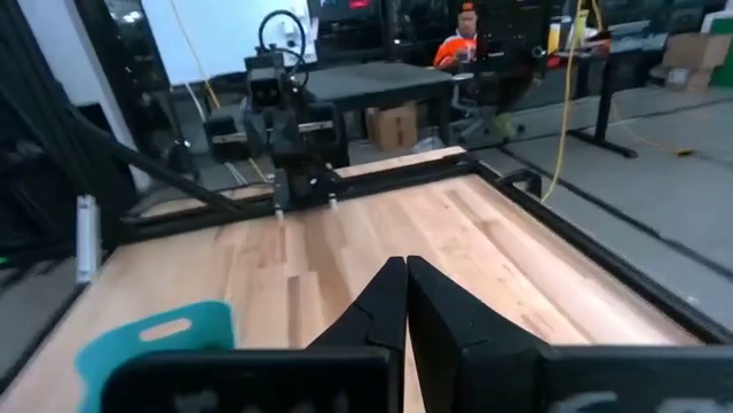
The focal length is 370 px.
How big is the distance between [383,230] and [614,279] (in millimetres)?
335

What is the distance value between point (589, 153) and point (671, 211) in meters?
0.960

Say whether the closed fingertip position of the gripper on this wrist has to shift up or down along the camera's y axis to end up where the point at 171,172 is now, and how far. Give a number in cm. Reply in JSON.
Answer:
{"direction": "up", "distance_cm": 7.8}

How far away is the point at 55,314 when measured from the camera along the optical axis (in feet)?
1.690

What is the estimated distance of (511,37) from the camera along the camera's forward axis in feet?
7.094

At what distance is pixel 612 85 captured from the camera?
2.898m

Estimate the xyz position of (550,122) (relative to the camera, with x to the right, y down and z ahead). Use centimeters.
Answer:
(170.0, -80.5, 354.5)

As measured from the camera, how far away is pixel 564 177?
101.51 inches

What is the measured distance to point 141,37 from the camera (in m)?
2.990

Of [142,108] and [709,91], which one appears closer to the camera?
[142,108]

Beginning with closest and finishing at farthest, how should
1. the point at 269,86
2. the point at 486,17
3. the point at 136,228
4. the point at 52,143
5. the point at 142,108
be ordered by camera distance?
the point at 269,86 → the point at 52,143 → the point at 136,228 → the point at 486,17 → the point at 142,108

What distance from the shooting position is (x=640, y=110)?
362.3 centimetres

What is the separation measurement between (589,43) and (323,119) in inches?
104.98

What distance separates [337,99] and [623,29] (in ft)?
7.825

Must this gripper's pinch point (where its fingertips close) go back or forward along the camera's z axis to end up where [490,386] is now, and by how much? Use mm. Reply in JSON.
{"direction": "back", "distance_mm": 62}

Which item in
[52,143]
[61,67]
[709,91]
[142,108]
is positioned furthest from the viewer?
[709,91]

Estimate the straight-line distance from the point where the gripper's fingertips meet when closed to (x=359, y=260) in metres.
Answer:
0.454

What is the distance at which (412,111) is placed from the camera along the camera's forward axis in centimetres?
332.0

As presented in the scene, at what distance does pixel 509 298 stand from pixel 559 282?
0.072 metres

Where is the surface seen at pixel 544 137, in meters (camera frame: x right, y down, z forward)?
(1.542, -0.619, 3.325)

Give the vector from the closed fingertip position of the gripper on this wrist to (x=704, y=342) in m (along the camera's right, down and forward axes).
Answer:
(0.321, 0.119, 0.258)

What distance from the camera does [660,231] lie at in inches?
75.17

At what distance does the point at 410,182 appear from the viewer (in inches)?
30.26

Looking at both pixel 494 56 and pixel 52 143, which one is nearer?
pixel 52 143

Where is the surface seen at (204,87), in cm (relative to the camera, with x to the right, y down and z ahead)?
(-126.2, -87.7, 273.3)

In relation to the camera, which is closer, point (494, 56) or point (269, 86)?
point (269, 86)

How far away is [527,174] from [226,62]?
257.1cm
